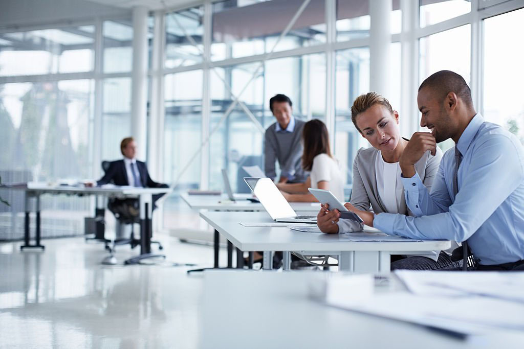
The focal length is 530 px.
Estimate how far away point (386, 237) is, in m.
1.852
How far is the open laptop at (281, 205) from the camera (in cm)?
248.8
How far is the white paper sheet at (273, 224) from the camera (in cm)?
224.8
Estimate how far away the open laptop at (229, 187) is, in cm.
427.7
